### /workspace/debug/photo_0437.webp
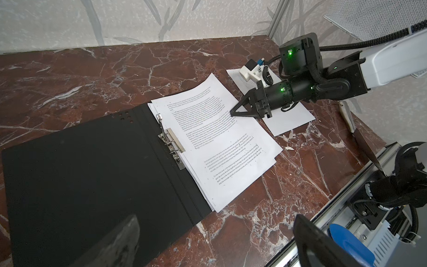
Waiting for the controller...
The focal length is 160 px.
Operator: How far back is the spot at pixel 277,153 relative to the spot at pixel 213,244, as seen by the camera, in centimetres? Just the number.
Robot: 14.2
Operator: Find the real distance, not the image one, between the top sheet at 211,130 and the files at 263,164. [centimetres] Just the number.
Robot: 15.9
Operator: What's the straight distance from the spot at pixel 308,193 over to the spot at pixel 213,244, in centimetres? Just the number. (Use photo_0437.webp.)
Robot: 26.1
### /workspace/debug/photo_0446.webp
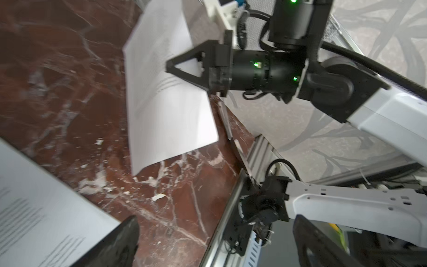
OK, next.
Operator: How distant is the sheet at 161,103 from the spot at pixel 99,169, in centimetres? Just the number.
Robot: 17.5
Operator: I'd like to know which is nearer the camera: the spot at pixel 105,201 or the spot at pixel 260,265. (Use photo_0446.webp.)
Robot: spot at pixel 105,201
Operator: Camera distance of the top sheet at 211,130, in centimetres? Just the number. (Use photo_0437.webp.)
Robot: 42.4
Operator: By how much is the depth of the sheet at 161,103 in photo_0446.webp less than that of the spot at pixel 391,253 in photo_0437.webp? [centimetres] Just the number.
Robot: 9.0
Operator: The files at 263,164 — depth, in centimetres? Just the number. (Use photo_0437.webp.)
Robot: 40.2
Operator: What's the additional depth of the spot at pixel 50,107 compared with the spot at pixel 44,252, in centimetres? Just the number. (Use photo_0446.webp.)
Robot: 7.6
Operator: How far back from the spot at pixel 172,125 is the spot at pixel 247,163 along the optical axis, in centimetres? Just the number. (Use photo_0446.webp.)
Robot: 25.6
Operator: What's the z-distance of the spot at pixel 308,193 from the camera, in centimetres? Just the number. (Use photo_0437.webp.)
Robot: 38.7
